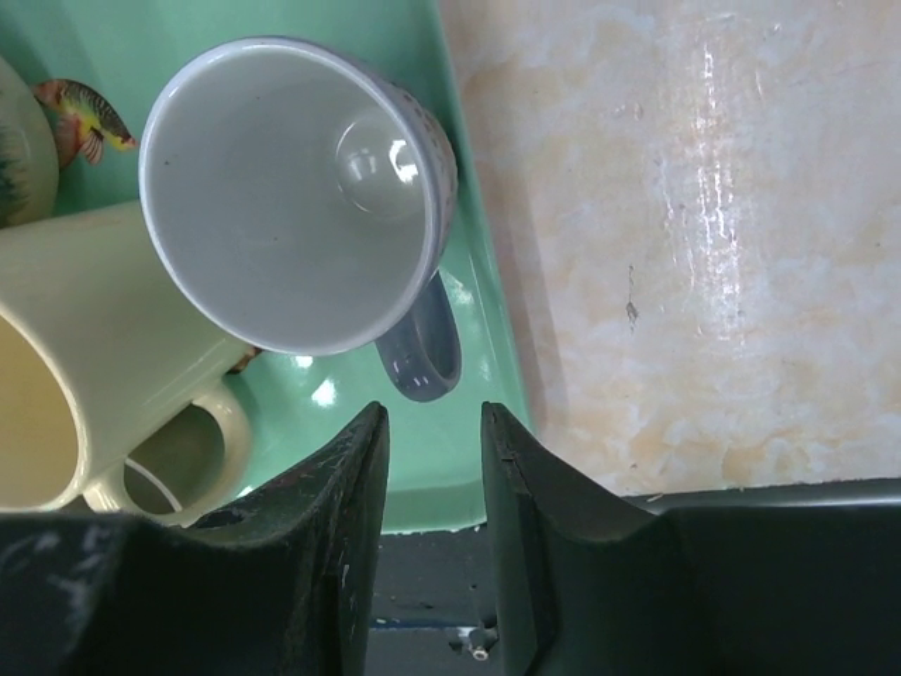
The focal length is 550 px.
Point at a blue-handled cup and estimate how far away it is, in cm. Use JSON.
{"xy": [299, 176], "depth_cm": 17.3}
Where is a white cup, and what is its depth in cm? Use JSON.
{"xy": [107, 351], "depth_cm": 15.4}
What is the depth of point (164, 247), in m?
0.13
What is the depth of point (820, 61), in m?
0.17
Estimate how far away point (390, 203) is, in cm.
19.8
